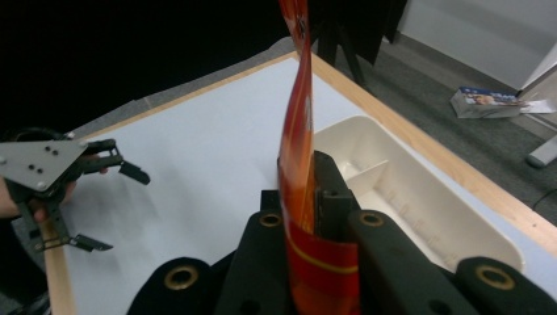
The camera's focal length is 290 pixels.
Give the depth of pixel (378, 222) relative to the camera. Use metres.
~0.071 metres
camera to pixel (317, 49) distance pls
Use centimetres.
~164.5 centimetres
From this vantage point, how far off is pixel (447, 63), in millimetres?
~1606 millimetres
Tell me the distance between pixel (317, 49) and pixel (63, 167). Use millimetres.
~1568 millimetres
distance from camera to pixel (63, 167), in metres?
~0.279 metres
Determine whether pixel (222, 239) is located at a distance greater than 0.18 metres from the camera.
Yes
